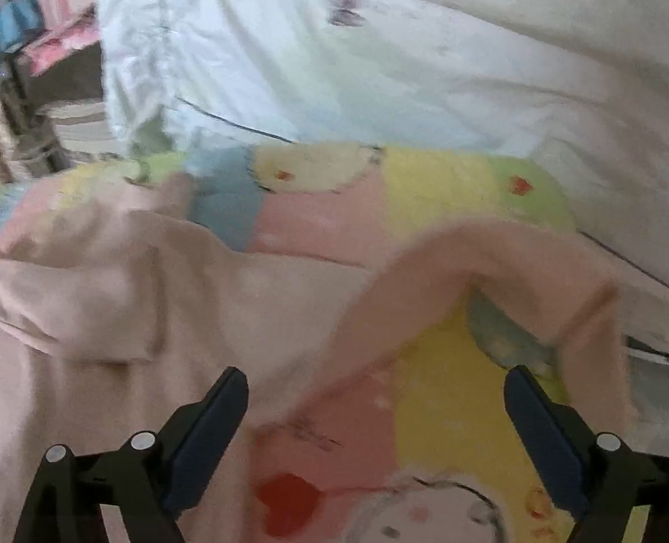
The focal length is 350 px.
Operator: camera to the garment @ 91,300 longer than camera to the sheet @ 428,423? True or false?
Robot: True
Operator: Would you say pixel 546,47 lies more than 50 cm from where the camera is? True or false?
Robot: False
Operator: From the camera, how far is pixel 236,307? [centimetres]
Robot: Estimated at 23.8 cm.
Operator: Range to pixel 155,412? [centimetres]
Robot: Close to 18.9 cm.
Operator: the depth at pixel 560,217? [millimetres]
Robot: Approximately 276 mm.
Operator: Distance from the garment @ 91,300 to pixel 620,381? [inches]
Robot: It comes to 15.8 in.
